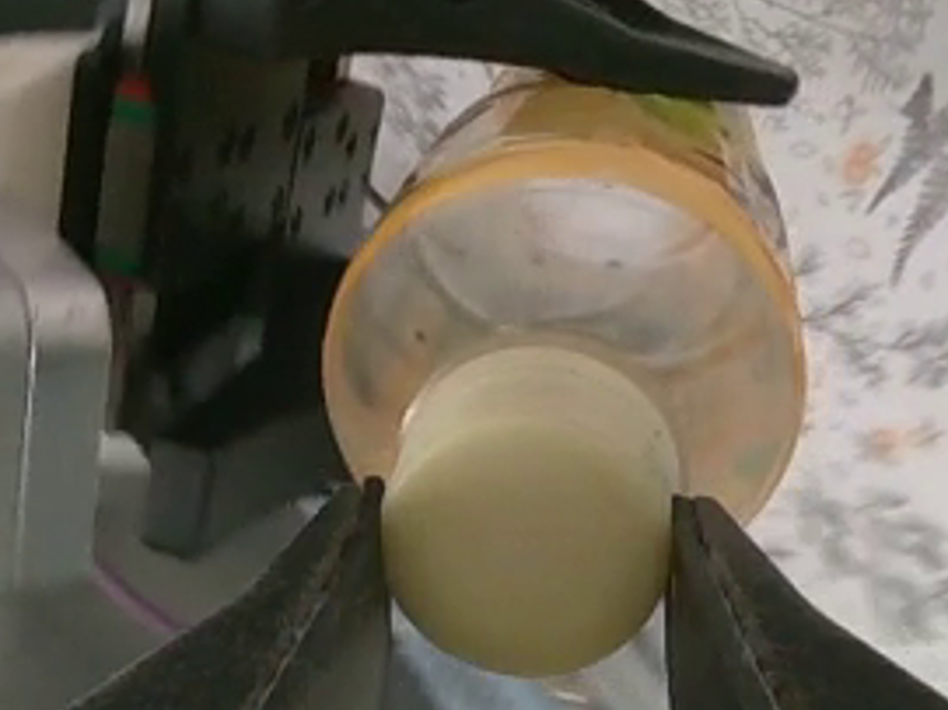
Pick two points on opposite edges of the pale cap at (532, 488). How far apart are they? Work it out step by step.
Physical size ~ 3.6 cm
Endpoints: (504, 674), (554, 346)
Size in pixels = sqrt((554 - 504)**2 + (674 - 346)**2) = 332 px
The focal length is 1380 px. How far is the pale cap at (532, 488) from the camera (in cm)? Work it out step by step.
Distance = focal length * physical size / size in pixels = 1380 * 3.6 / 332 = 15.0 cm
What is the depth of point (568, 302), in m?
0.174
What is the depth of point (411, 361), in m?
0.176
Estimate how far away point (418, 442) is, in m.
0.145
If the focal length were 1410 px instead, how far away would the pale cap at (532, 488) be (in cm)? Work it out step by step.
Distance = focal length * physical size / size in pixels = 1410 * 3.6 / 332 = 15.3 cm
